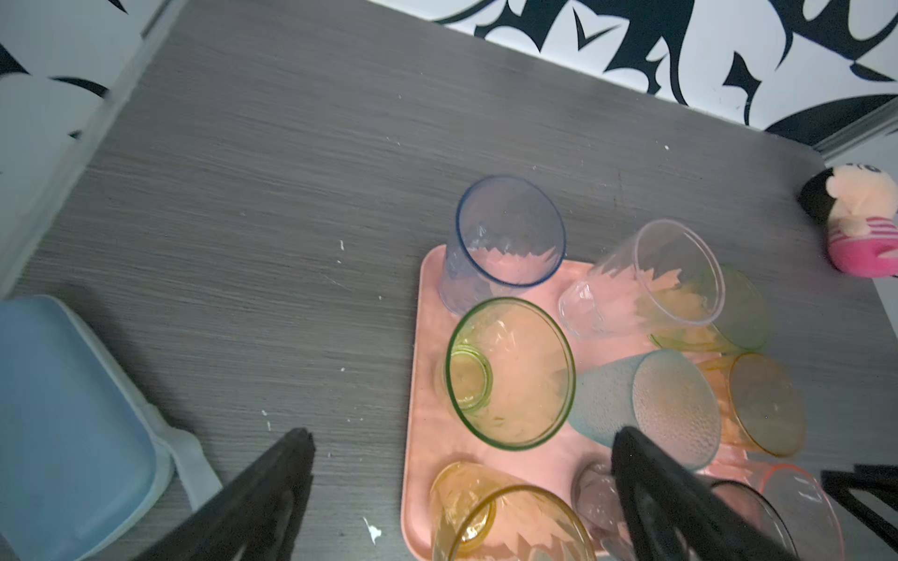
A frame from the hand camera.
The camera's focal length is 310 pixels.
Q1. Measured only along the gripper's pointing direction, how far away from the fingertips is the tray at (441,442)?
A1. Around 132 mm to go.

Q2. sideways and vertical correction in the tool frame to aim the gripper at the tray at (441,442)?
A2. Move 16 mm left and 180 mm down.

